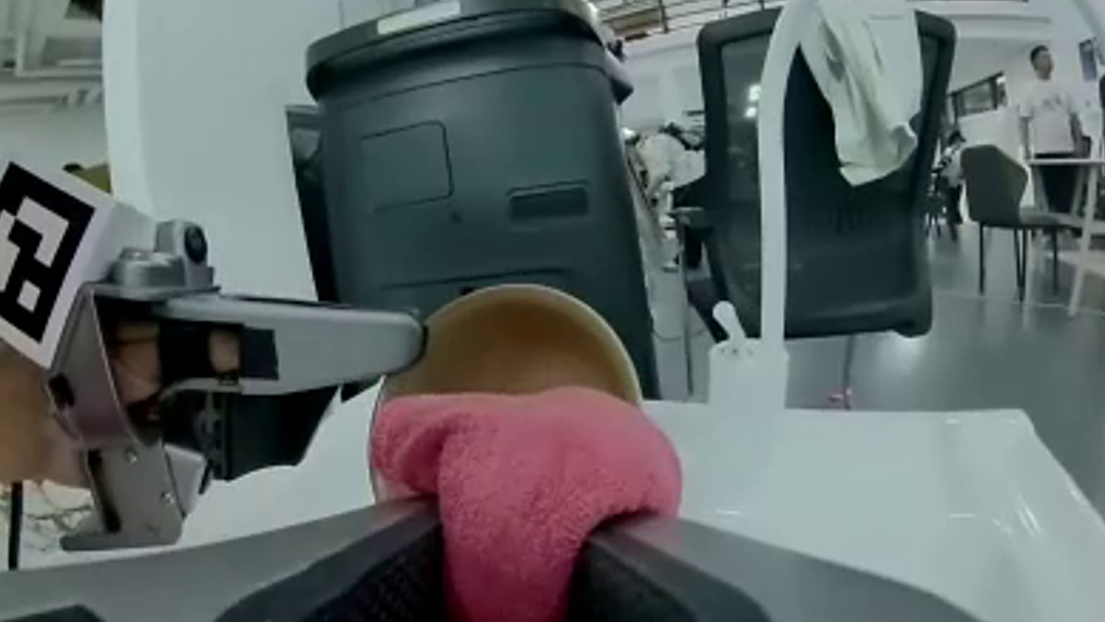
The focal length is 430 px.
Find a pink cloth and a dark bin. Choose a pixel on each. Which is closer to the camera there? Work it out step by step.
Pink cloth: at (521, 475), depth ≈ 8.4 cm
Dark bin: at (472, 117), depth ≈ 62.9 cm
Comparison: 8.4 < 62.9
Closer to the camera: pink cloth
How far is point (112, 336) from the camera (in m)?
0.124
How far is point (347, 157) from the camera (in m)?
0.684
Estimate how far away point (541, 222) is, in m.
0.647
